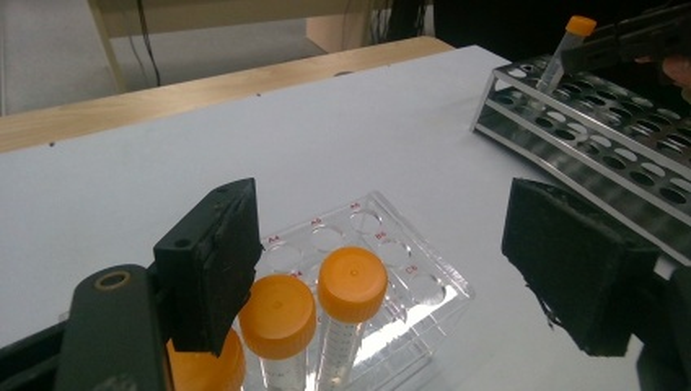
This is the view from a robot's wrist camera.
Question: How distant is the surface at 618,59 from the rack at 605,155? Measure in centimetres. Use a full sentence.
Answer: A straight line from the rack at 605,155 to the surface at 618,59 would be 8.0 centimetres long.

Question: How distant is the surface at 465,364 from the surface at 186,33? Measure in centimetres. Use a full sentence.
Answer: A straight line from the surface at 186,33 to the surface at 465,364 would be 249.1 centimetres long.

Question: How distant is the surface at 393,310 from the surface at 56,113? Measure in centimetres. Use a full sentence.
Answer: A straight line from the surface at 56,113 to the surface at 393,310 would be 42.2 centimetres long.

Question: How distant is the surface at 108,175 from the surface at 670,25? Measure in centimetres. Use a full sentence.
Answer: A straight line from the surface at 670,25 to the surface at 108,175 would be 44.8 centimetres long.

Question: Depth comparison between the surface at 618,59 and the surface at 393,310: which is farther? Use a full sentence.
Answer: Of the surface at 618,59 and the surface at 393,310, the more remote from the camera is the surface at 618,59.

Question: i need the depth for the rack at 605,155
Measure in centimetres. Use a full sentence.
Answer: The distance between the lens and the rack at 605,155 is 30.8 centimetres.

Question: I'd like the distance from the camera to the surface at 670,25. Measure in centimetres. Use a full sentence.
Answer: The estimated depth of the surface at 670,25 from the camera is 25.7 centimetres.

